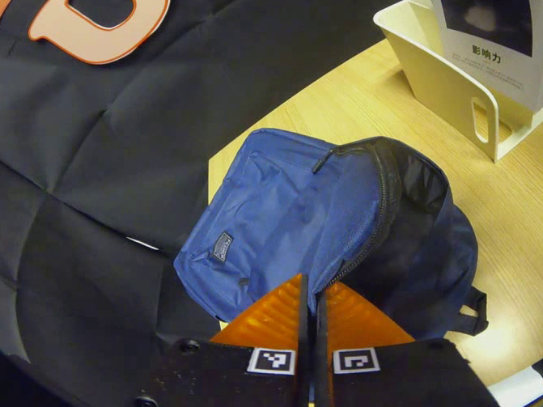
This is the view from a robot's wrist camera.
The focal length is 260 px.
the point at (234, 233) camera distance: 0.418 meters.
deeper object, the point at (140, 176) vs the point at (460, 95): The point at (140, 176).
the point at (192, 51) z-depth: 0.451 meters.
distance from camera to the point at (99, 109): 0.498 meters.
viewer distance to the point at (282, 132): 0.423 meters.
